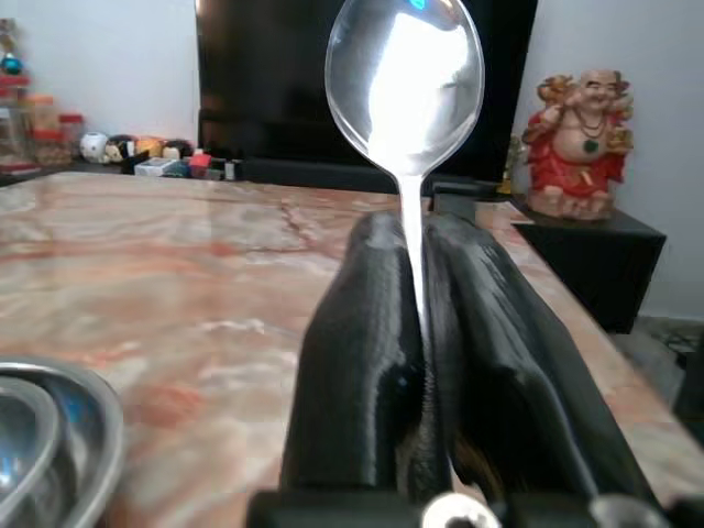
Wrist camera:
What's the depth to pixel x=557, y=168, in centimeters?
125.3 centimeters.
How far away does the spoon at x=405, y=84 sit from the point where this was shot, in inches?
4.5 inches.
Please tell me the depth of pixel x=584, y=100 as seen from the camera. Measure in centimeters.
121.5 centimeters.
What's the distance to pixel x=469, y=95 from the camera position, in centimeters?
11.4 centimeters.
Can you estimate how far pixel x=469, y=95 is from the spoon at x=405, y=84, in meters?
0.016 meters.
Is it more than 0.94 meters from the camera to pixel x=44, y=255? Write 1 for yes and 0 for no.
0
